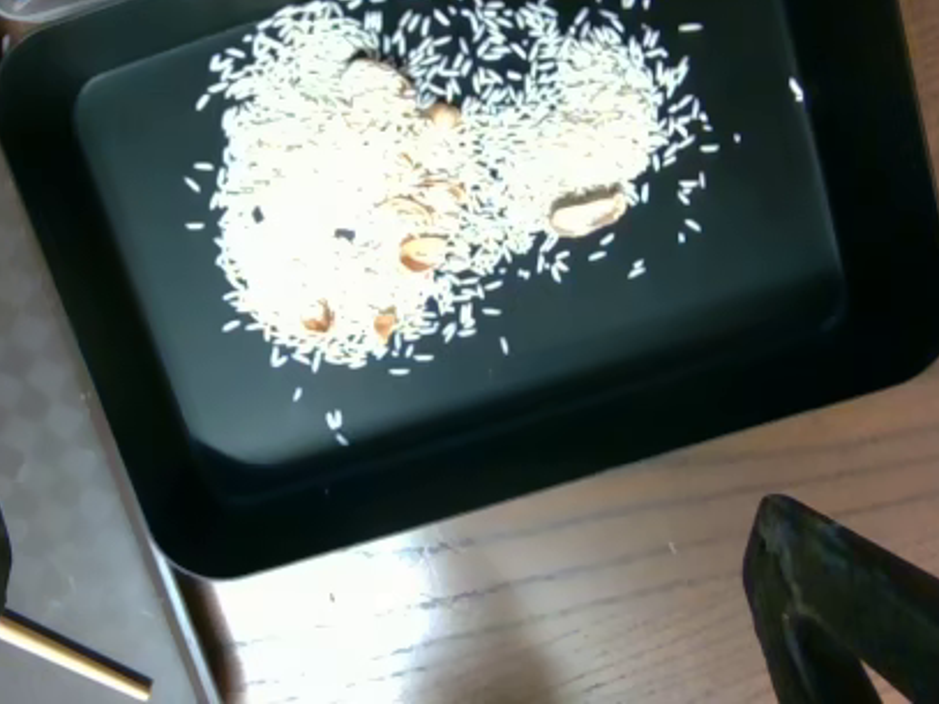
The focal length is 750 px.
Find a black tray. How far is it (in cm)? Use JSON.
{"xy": [780, 315], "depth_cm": 27.4}
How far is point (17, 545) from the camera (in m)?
0.289
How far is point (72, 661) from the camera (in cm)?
29.6
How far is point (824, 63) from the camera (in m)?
0.250
